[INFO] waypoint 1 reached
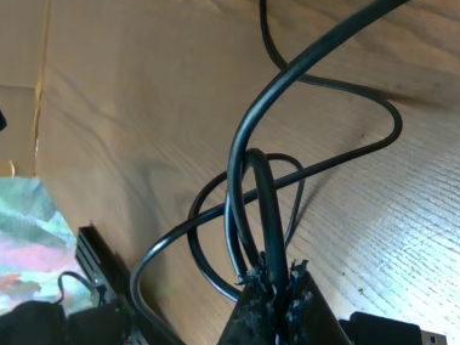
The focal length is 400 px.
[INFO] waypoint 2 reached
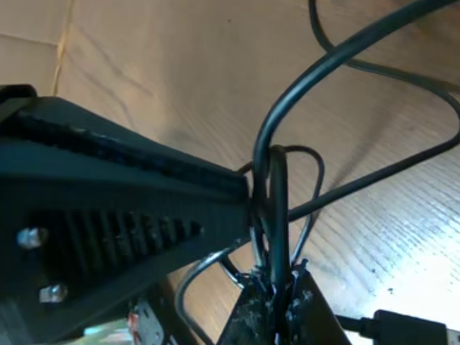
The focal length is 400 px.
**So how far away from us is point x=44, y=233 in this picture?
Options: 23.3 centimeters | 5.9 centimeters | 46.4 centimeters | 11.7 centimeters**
11.7 centimeters

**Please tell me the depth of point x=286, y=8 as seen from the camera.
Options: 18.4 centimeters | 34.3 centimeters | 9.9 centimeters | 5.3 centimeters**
34.3 centimeters

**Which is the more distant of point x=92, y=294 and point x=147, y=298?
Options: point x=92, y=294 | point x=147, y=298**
point x=147, y=298

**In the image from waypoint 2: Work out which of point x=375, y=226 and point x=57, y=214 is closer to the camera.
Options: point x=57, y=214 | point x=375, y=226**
point x=57, y=214

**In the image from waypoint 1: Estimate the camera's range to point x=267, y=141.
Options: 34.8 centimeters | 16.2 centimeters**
34.8 centimeters

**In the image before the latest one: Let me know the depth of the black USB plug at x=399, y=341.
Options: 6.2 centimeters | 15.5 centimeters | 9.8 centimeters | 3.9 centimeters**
15.5 centimeters

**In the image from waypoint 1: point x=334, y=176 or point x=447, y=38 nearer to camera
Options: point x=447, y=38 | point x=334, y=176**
point x=447, y=38

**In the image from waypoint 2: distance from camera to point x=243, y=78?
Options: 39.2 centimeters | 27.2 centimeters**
39.2 centimeters

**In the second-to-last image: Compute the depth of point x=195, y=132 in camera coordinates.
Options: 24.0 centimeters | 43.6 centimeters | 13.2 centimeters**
43.6 centimeters

